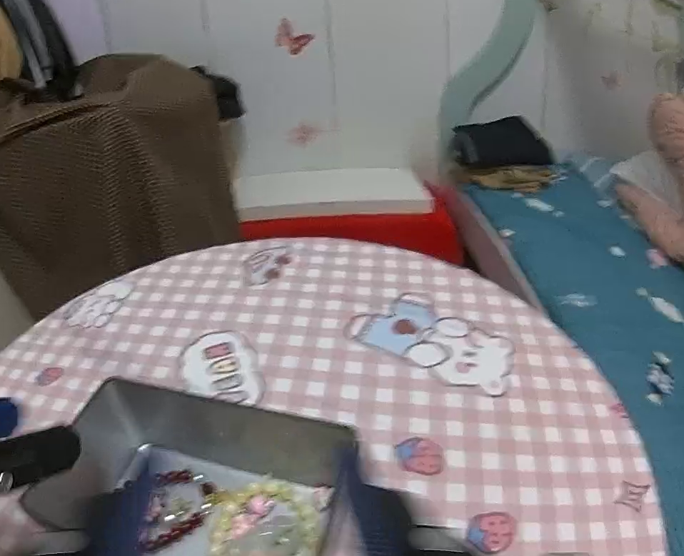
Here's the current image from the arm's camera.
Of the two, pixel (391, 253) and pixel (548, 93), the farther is pixel (548, 93).
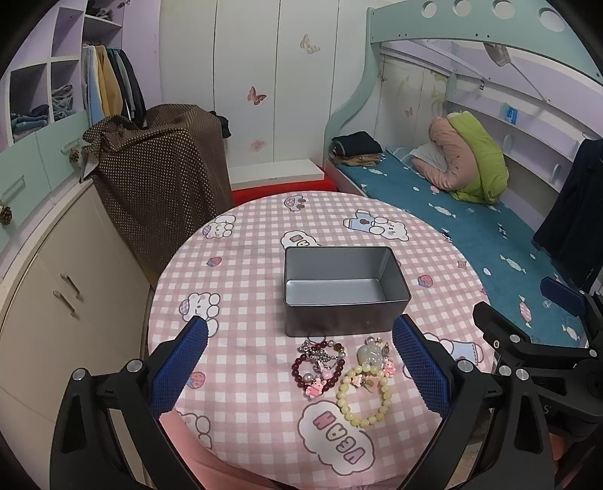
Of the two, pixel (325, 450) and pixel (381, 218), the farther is pixel (381, 218).
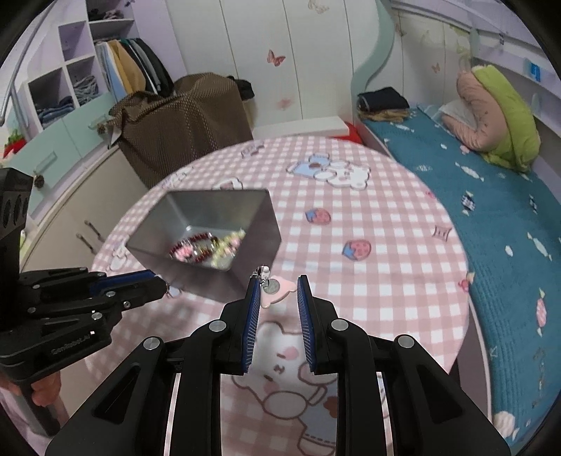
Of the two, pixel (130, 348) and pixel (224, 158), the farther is pixel (224, 158).
